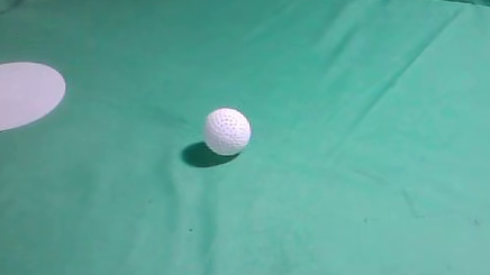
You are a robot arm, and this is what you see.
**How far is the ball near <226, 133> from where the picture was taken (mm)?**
Roughly 460 millimetres

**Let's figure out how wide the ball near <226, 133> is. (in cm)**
Roughly 3.8 centimetres

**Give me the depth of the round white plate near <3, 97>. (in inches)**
Roughly 23.1 inches

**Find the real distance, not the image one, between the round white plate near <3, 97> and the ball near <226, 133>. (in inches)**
Roughly 11.4 inches

